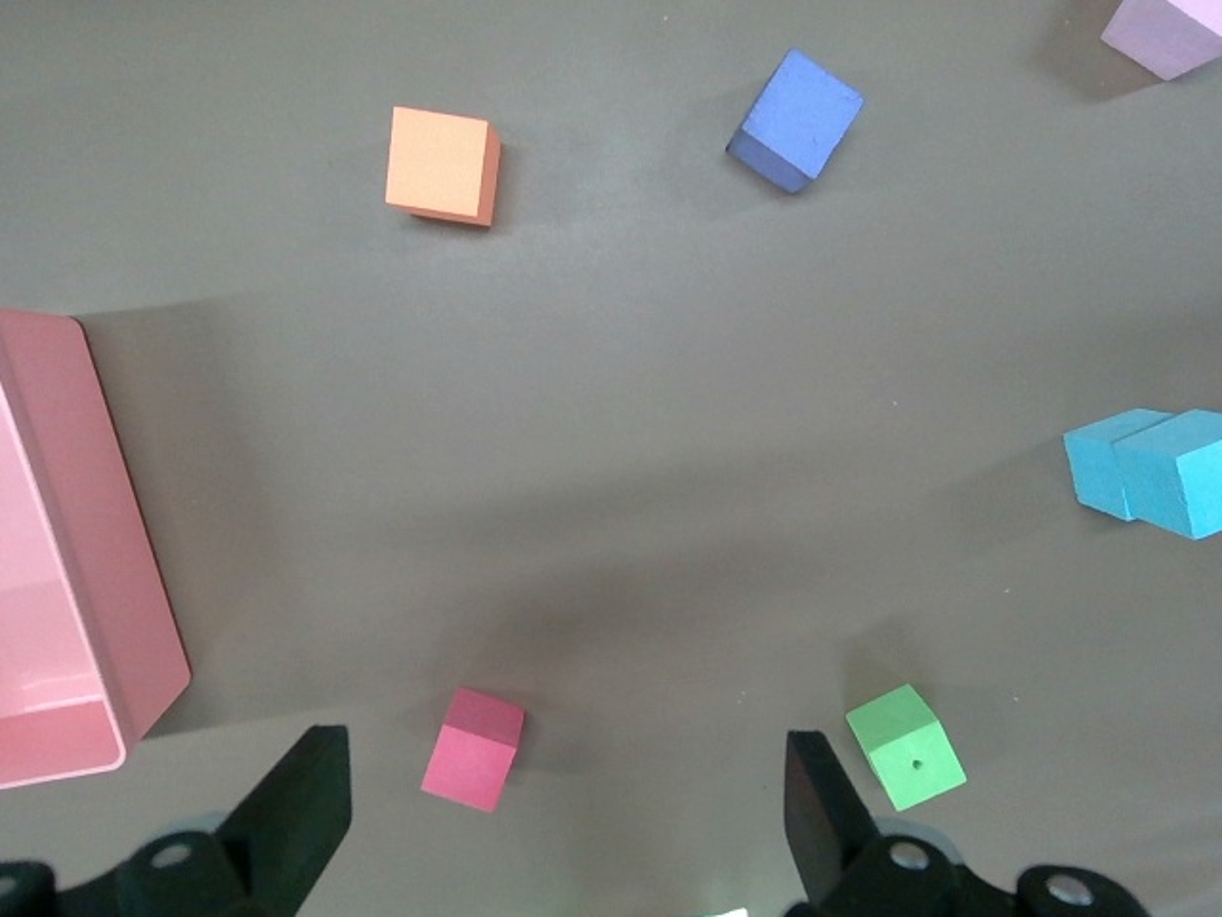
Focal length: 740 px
If this photo were printed as a transparency, would the lime-green foam cube at pixel (902, 736) appear on the left or right when viewed face-down?
1: right
2: left
2: left
To centre the lime-green foam cube at pixel (902, 736) in a zoomed-in view, which direction should the view window pan, right or left?
1: right
2: left
1: right
Sweeping a ruler's edge top-to-bottom across the picture, which object does it meet first, the lime-green foam cube at pixel (902, 736) or the light blue block at pixel (1089, 444)?
1: the light blue block
2: the lime-green foam cube
1: the light blue block
With the camera turning rightward, would whatever is at the centre of the current view leave the shot later or earlier than the light blue block at pixel (1089, 444)?
1: earlier
2: later
1: earlier
Suppose the image were accidentally flipped horizontally. Would the light blue block at pixel (1089, 444) then show up to the right or left of the pink-red cube at pixel (482, 730)?
1: right
2: left
2: left
With y measured downward from the top of the image, whose center has the higher y number, the lime-green foam cube at pixel (902, 736) or the light blue block at pixel (1089, 444)?
1: the lime-green foam cube
2: the light blue block
1: the lime-green foam cube
